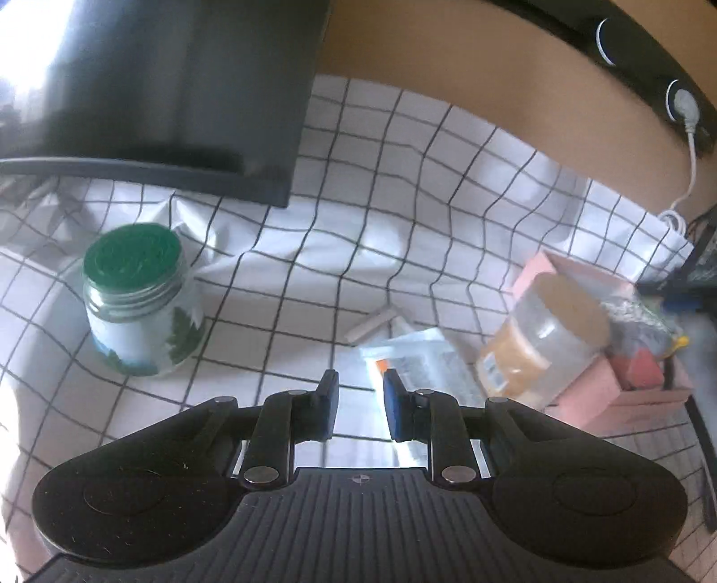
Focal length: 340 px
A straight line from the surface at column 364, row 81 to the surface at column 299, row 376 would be 25.3 cm long.
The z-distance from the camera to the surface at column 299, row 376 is 23.4 cm.
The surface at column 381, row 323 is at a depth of 29.2 cm.
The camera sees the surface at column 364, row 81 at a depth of 25.4 cm.
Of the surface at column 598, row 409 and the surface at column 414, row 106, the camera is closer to the surface at column 598, row 409.
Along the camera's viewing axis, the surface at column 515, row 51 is 25.2 cm out.
